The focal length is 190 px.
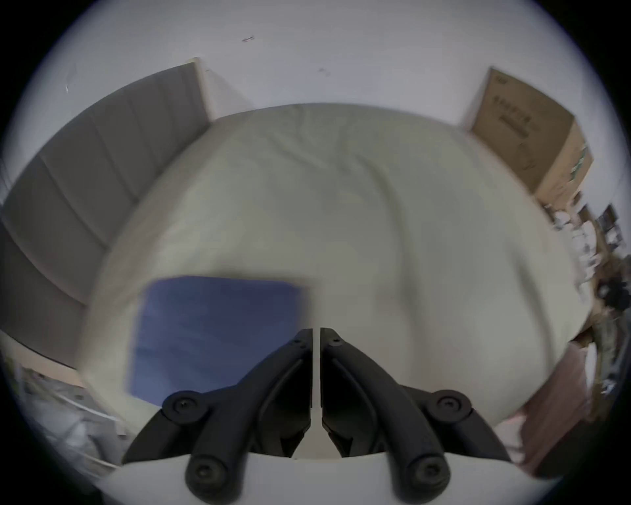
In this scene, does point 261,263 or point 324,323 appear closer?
point 324,323

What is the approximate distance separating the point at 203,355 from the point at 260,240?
174 millimetres

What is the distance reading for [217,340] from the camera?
0.606 ft

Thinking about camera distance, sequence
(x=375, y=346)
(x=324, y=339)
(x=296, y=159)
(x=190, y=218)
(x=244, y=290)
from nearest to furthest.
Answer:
(x=324, y=339)
(x=375, y=346)
(x=244, y=290)
(x=190, y=218)
(x=296, y=159)

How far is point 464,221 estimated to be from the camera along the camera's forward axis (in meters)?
0.301

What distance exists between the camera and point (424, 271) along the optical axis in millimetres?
243

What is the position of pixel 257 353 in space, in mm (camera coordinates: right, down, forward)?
(-63, 110, 180)

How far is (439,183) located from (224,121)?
807 mm

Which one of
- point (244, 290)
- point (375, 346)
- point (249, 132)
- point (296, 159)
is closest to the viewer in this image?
point (375, 346)

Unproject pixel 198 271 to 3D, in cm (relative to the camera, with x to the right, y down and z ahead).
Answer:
(-17.1, 2.6, 23.6)

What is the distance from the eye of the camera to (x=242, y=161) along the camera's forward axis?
0.386 meters

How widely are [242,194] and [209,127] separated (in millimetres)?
580

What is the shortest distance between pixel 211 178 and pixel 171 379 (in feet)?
1.278

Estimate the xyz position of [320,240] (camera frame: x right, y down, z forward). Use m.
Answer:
(0.007, -0.018, 0.266)

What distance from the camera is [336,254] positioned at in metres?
0.255

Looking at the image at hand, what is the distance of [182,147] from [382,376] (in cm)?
78.2

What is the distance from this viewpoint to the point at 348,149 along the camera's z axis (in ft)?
1.346

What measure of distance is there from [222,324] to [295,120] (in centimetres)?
63.8

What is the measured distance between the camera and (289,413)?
6.4 cm

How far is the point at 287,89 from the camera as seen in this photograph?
663 mm

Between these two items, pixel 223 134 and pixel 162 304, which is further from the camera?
pixel 223 134

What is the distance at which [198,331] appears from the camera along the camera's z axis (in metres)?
0.189

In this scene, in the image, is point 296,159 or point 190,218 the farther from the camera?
point 296,159
